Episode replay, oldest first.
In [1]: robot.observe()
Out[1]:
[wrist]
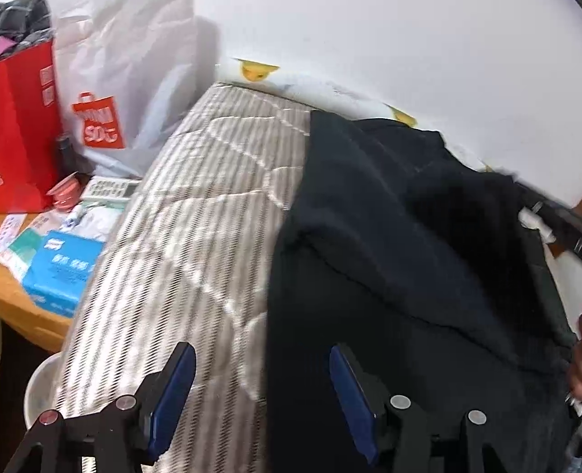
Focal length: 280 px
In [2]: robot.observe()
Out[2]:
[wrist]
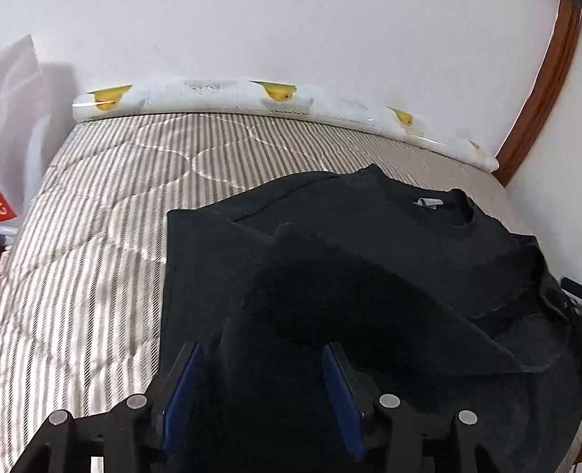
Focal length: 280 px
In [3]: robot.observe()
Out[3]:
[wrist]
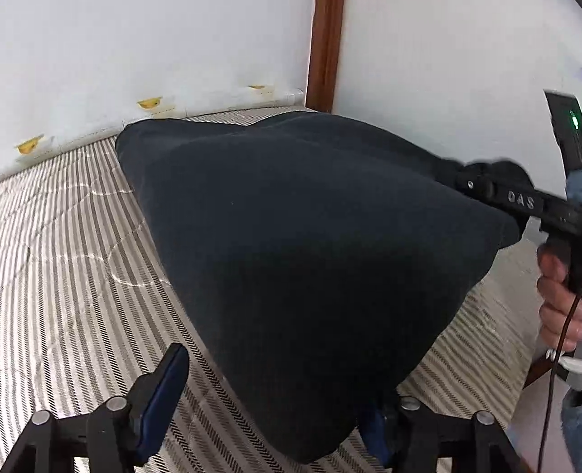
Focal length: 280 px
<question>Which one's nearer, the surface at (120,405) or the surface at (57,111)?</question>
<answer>The surface at (120,405) is closer.</answer>
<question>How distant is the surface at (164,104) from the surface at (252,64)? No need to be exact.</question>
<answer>Approximately 22 centimetres.</answer>
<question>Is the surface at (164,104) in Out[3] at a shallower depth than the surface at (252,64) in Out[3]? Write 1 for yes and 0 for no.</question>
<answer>1</answer>
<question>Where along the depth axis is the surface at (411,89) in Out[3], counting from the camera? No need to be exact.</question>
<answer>49 centimetres from the camera.</answer>
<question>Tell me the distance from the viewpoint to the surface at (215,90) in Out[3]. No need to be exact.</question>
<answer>Looks like 52 centimetres.</answer>
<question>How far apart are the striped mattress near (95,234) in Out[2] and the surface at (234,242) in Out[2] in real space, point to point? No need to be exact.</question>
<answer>Around 12 centimetres, point to point.</answer>
